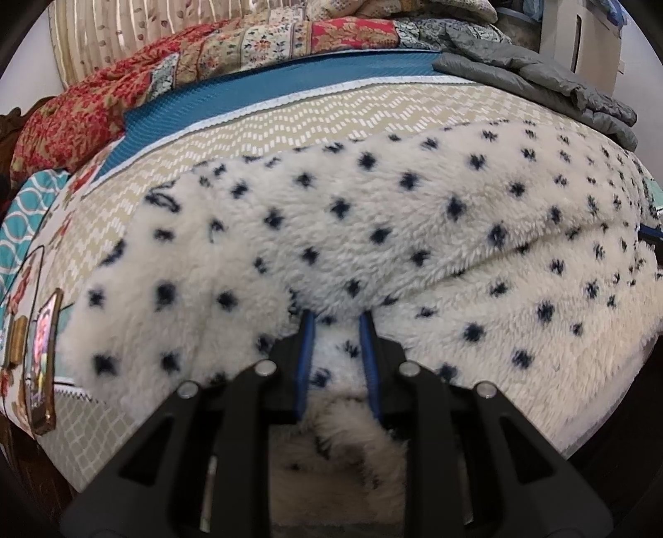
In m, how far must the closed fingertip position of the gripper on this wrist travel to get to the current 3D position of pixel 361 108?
0.285

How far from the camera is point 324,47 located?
1.605 ft

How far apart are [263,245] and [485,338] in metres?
0.102

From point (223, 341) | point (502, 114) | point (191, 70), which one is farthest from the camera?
point (191, 70)

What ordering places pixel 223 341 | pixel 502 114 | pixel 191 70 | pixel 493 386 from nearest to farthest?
pixel 493 386
pixel 223 341
pixel 502 114
pixel 191 70

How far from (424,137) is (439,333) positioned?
3.44 inches

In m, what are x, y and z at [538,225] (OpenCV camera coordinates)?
(0.088, -0.016, 0.084)

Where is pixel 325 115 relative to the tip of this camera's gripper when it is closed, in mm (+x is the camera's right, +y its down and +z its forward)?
(-11, -222, 158)

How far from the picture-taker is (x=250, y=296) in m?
0.101

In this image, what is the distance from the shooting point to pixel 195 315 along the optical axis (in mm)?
86

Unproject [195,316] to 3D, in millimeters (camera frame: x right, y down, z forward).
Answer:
(-53, 21, 86)

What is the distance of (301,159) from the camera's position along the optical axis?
11.2 centimetres

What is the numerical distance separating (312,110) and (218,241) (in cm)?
28.3

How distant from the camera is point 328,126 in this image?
267 mm

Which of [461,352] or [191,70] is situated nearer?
[461,352]

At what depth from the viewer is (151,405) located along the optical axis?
0.209ft

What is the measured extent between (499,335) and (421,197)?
67mm

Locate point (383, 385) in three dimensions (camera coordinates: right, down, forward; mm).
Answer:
(16, 40, 74)

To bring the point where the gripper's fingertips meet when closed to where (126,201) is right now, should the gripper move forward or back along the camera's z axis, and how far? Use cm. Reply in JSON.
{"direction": "forward", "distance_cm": 10.1}

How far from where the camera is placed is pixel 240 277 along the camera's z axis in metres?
0.100

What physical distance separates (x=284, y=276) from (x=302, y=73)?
53.9 cm

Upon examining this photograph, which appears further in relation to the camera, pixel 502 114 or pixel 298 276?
pixel 502 114

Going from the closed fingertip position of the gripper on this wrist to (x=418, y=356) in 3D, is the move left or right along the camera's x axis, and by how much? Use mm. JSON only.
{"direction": "right", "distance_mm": 35}

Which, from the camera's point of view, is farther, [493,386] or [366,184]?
[366,184]

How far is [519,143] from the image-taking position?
0.303 feet

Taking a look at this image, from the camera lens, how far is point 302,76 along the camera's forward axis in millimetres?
427

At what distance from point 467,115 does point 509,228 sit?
0.861 feet
